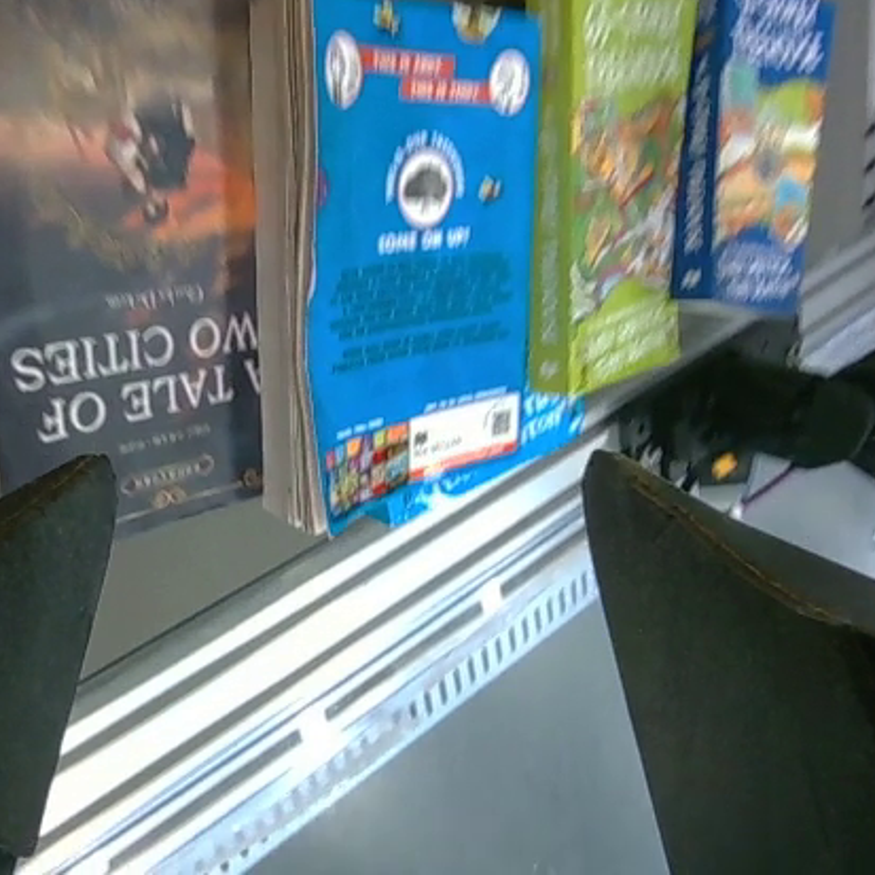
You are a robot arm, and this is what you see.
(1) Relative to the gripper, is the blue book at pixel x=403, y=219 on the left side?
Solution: no
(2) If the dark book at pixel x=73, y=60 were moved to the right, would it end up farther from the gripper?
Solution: no
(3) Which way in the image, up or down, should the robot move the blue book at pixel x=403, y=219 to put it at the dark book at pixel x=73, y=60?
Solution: up
